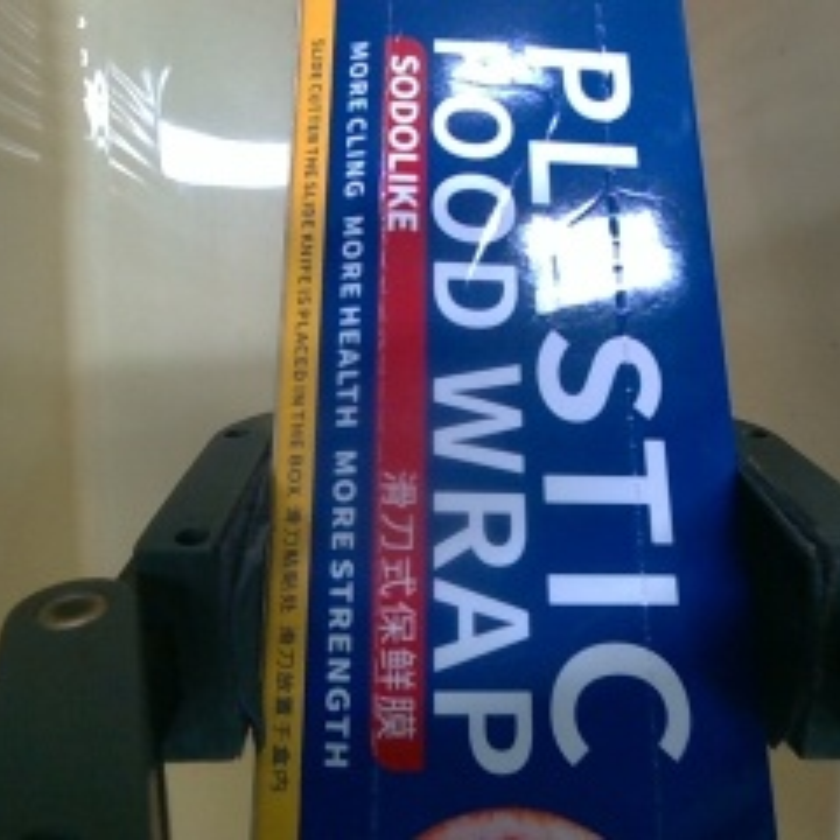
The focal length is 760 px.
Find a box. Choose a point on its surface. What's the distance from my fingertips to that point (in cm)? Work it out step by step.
Where the fingertips would meet: pixel (478, 470), depth ≈ 11.4 cm
Box: pixel (509, 698), depth ≈ 8.0 cm
Forward = object depth - fingertip depth = 8.0 - 11.4 = -3.4 cm
Right of the fingertips ≈ 0.0 cm
Down from the fingertips ≈ 2.2 cm
Distance = √(forward² + right² + down²) = √((-3.4)² + 0.0² + 2.2²) = 4.0 cm
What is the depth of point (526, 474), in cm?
8.6
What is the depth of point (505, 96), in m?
0.098
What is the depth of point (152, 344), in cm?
22.9
